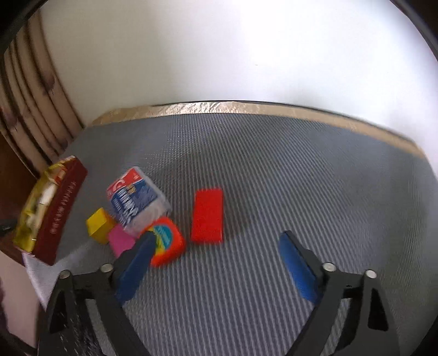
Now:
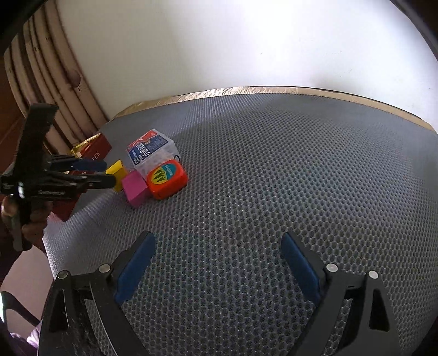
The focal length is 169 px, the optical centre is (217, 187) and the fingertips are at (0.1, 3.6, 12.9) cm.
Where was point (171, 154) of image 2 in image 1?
[162, 211]
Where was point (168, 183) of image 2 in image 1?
[167, 254]
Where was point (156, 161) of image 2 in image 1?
[146, 219]
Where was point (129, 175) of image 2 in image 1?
[115, 229]
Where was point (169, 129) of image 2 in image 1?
[152, 158]
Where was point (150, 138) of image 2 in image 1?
[135, 184]
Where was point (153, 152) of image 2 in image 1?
[141, 210]
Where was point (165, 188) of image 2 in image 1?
[164, 260]
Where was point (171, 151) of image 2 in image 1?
[162, 208]
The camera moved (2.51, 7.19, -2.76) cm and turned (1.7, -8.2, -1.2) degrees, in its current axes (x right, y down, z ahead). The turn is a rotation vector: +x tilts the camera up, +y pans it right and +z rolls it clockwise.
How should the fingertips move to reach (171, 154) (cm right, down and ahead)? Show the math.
Match in image 1: (162, 211)
Lens distortion: small
Without the rotation = (162, 211) rotated by (-1.7, 8.2, 1.2) degrees = (187, 214)
Shift in y = 214 − 154 = 60 px
Pixels from centre = 214 − 187 = 27 px
Depth = (focal length × move down − pixels from centre × move ahead) ÷ shift = (169 × 7.19 − 27 × (-2.76)) ÷ 60 = (1215.11 − (-74.52)) ÷ 60 = 1289.63 ÷ 60 = 21.5 cm
Right of the camera ≈ -6.1 cm
Down from the camera ≈ -4.4 cm
Offset = (right, down, depth) − fingertips = (-6.1, -4.4, 21.5) − (0.1, 3.6, 12.9) = (-6.2, -8.0, 8.6) cm
Is that point where the fingertips would close? no
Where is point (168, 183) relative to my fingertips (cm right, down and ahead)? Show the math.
Match in image 1: (167, 254)
Lens distortion: small
Without the rotation = (167, 254) rotated by (-1.7, 8.2, 1.2) degrees = (191, 257)
Shift in y = 257 − 183 = 74 px
Pixels from centre = 257 − 187 = 70 px
Depth = (focal length × move down − pixels from centre × move ahead) ÷ shift = (169 × 7.19 − 70 × (-2.76)) ÷ 74 = (1215.11 − (-193.2)) ÷ 74 = 1408.31 ÷ 74 = 19.0 cm
Right of the camera ≈ -5.6 cm
Down from the camera ≈ -0.6 cm
Offset = (right, down, depth) − fingertips = (-5.6, -0.6, 19.0) − (0.1, 3.6, 12.9) = (-5.7, -4.2, 6.1) cm
Is that point where the fingertips would close? no
